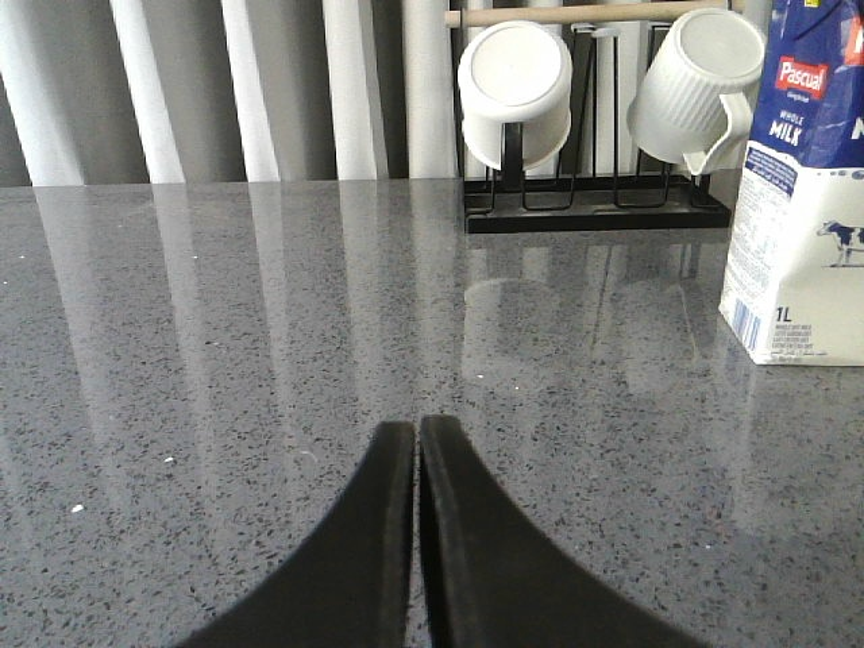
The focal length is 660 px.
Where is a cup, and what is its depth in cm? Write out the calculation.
Position in the image: (515, 68)
Endpoints: (461, 95), (569, 95)
Size in pixels = 569 - 461 = 108 px
Physical size ~ 8.1 cm
Depth = focal length * physical size / size in pixels = 660 * 8.1 / 108 = 49.5 cm
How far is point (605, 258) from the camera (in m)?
0.50
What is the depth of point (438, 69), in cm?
69.3
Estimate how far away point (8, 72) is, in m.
0.73
